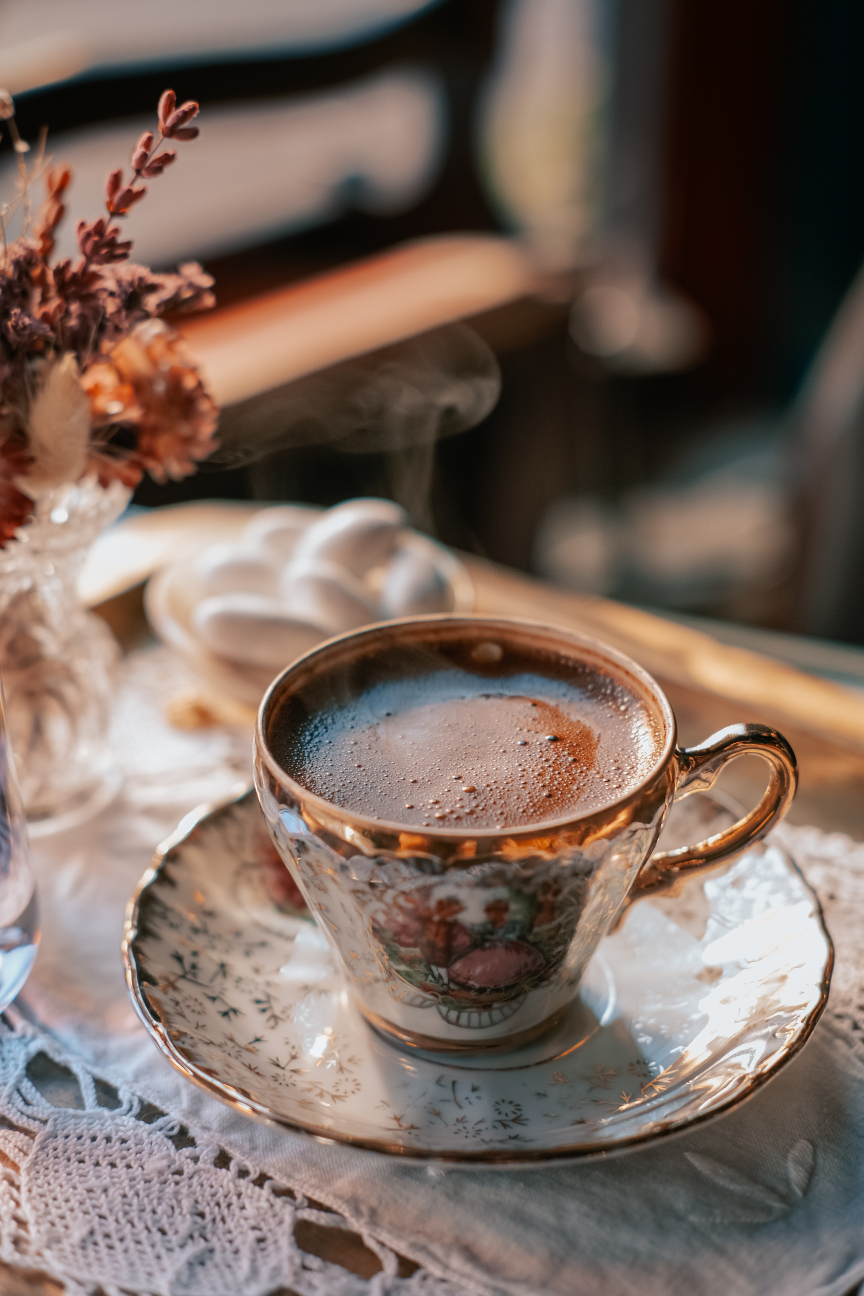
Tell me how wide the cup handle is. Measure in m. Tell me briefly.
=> The cup handle is roughly 0.02 m across.
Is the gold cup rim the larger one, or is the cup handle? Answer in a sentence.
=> Judging true size, the larger of the gold cup rim and the cup handle is the gold cup rim.
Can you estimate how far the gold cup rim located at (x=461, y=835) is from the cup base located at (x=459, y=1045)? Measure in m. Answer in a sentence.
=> Between the cup base located at (x=459, y=1045) and the gold cup rim located at (x=461, y=835), the distance is 0.04 m.
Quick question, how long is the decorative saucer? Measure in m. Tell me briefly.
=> Lengthwise, the decorative saucer comes in at around 0.11 m.
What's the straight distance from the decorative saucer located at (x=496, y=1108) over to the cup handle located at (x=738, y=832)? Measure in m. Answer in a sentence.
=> A straight line from the decorative saucer located at (x=496, y=1108) to the cup handle located at (x=738, y=832) would be 0.06 m long.
